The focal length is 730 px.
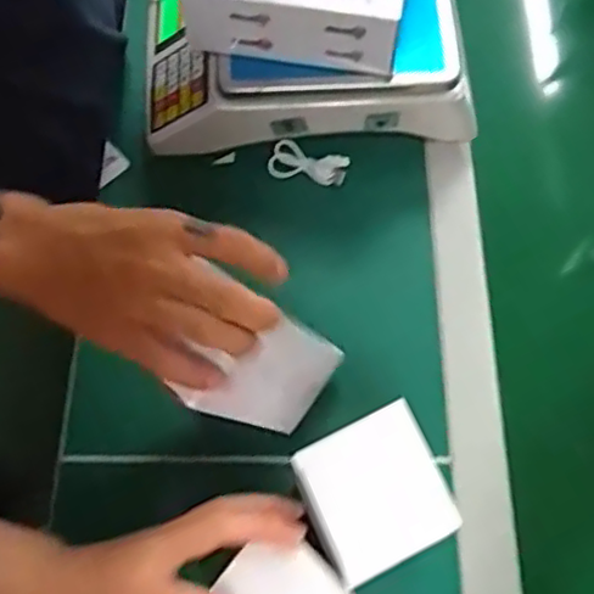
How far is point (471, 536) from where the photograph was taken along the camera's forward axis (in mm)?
575

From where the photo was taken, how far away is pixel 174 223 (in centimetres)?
41.0

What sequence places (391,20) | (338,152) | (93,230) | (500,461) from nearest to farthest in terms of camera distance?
1. (93,230)
2. (391,20)
3. (500,461)
4. (338,152)

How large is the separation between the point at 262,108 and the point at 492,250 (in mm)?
679

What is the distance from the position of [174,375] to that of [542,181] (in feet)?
2.88

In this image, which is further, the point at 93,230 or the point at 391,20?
the point at 391,20

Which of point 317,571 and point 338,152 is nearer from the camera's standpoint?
point 317,571

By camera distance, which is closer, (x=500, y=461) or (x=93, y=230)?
(x=93, y=230)

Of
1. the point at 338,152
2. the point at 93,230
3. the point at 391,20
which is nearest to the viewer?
the point at 93,230

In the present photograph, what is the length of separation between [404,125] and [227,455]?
1.021ft

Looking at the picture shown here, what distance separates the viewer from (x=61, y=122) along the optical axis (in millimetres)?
596

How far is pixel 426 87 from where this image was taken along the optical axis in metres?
0.57

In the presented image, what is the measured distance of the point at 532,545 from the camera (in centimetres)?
77.4

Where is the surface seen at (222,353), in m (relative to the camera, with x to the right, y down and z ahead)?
(-0.042, 0.029, 0.424)

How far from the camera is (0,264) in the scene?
1.310 feet

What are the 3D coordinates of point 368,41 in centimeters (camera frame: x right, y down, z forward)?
(5.3, -19.0, 52.0)

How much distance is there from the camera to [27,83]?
0.54 m

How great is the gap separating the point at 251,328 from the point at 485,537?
270 millimetres

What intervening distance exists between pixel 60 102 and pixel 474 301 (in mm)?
377

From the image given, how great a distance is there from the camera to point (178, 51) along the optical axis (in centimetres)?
62.7

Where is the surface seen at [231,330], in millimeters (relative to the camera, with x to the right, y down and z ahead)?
(-36, 16, 419)

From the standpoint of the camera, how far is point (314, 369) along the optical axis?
21.82 inches

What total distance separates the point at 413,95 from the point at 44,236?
1.043ft
